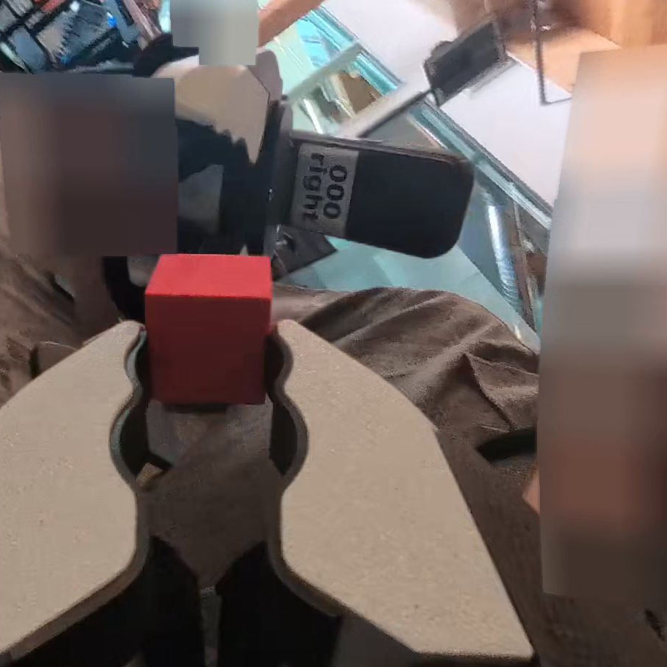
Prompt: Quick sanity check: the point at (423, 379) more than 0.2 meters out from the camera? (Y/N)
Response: Y.

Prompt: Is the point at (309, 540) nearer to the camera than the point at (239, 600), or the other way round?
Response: The point at (309, 540).

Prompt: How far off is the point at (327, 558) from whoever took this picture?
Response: 0.073 meters.

